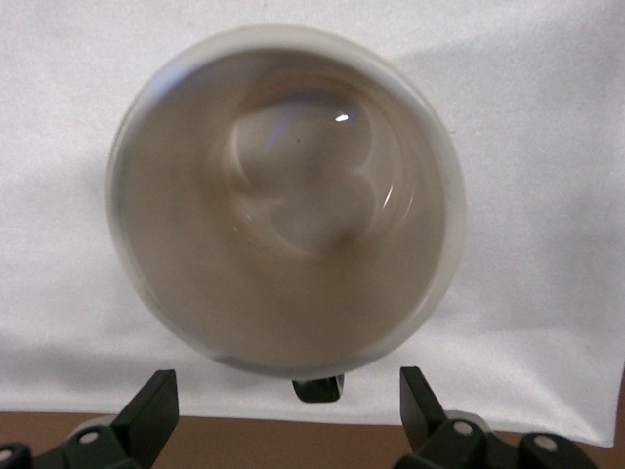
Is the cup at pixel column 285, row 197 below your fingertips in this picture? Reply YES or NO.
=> NO.
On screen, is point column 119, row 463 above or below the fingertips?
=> In the photo, point column 119, row 463 is below the fingertips.
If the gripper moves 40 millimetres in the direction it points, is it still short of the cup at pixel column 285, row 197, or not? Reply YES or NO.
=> NO
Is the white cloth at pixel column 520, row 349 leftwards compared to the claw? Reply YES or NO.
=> NO
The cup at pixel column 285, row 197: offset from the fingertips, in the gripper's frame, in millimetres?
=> You'd move 3 millimetres to the left, 76 millimetres up and 24 millimetres forward.
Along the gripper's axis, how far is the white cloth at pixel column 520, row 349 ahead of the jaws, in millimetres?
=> It's 23 millimetres.
